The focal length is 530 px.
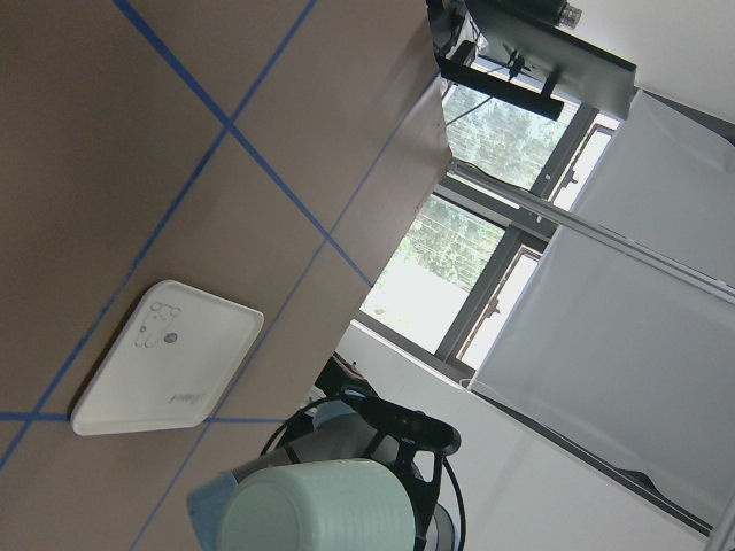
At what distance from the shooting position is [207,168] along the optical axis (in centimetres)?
63.9

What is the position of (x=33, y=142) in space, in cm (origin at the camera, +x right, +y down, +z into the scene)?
(-27.9, -11.3, 44.5)

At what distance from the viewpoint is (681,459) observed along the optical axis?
2275mm

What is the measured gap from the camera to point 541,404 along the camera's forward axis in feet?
8.135

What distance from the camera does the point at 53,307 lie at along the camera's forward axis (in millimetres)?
547

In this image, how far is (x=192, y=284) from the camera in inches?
28.66

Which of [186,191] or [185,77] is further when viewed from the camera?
[186,191]

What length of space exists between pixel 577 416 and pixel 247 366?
6.266 ft

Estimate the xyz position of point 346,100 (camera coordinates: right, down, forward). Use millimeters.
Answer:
(-33, -275, 826)

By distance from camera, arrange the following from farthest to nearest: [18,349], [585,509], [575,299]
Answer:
[575,299] > [585,509] > [18,349]

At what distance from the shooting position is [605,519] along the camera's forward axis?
7.382 feet

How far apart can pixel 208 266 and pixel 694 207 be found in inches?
100.76

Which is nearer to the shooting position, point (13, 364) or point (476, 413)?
point (13, 364)

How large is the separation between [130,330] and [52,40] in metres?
0.354

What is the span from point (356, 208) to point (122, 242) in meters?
0.543

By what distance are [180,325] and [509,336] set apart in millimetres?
2078

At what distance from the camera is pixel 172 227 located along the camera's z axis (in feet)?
2.106

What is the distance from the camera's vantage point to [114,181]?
53.5cm

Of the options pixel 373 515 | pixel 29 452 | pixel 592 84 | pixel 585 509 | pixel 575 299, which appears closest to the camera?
pixel 373 515

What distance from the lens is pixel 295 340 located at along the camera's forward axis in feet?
3.702

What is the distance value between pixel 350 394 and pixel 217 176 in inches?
13.26

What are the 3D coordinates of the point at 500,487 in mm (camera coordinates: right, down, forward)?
(595, 941, 2392)

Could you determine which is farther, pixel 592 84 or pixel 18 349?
pixel 592 84
